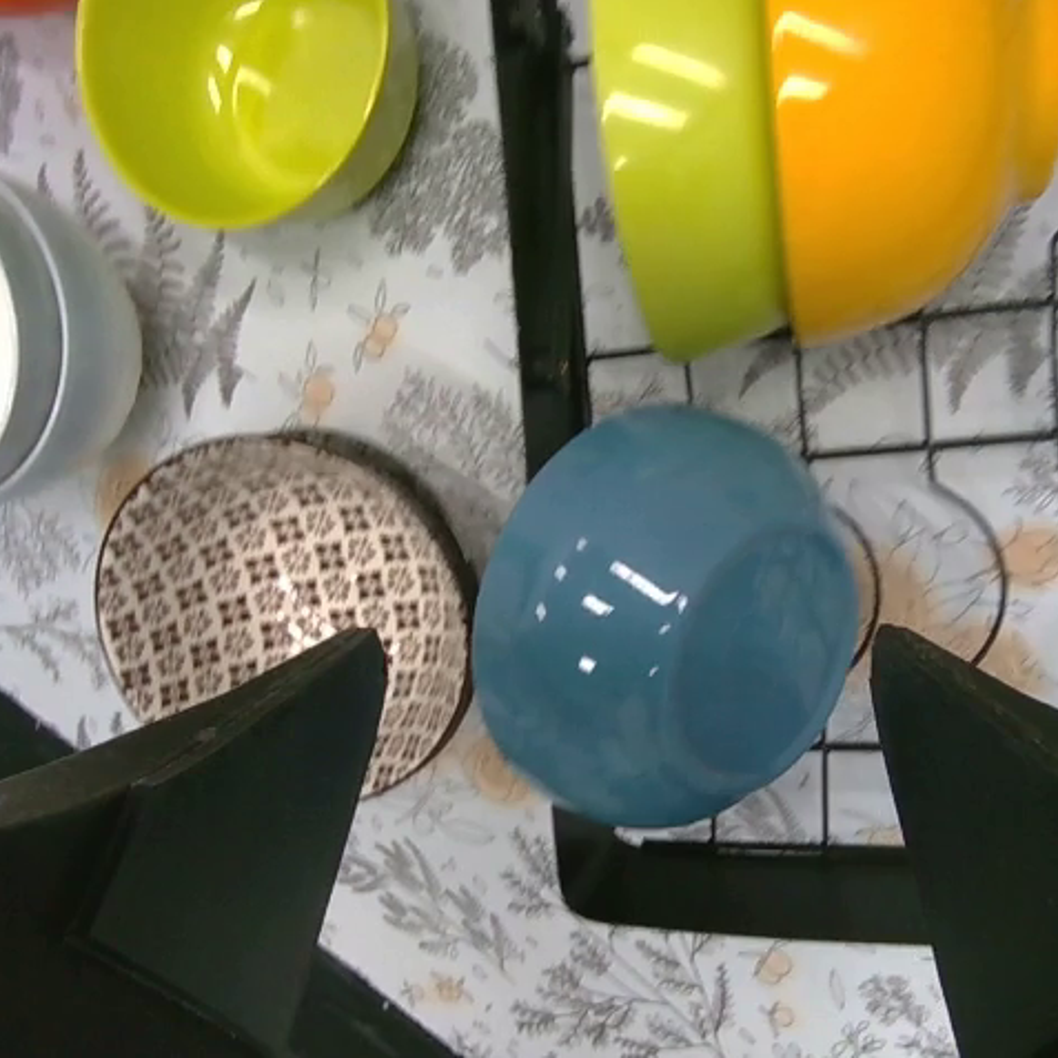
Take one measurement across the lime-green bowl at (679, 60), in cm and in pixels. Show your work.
Physical span ≈ 3.3 cm
Opposite edges: (612, 179), (773, 168)
Span in pixels = √((773 - 612)² + (179 - 168)²) = 161 px
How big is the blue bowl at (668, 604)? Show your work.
Physical span ≈ 10.6 cm
Opposite edges: (572, 810), (760, 433)
Span in pixels = √((760 - 572)² + (810 - 433)²) = 421 px
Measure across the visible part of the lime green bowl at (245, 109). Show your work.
Physical span ≈ 10.6 cm
Opposite edges: (87, 110), (413, 110)
Span in pixels = 413 - 87 = 326 px
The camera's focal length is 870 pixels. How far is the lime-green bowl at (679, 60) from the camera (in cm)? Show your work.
Distance = focal length · physical span / span in pixels = 870 · 3.3 / 161 = 17.8 cm
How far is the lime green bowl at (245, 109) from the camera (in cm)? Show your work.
Distance = focal length · physical span / span in pixels = 870 · 10.6 / 326 = 28.3 cm
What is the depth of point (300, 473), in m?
0.253
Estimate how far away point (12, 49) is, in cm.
34.6
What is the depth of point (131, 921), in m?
0.076
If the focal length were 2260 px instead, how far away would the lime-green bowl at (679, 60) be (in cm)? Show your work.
Distance = focal length · physical span / span in pixels = 2260 · 3.3 / 161 = 46.3 cm
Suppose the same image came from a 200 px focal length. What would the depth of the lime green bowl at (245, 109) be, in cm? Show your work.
Distance = focal length · physical span / span in pixels = 200 · 10.6 / 326 = 6.5 cm
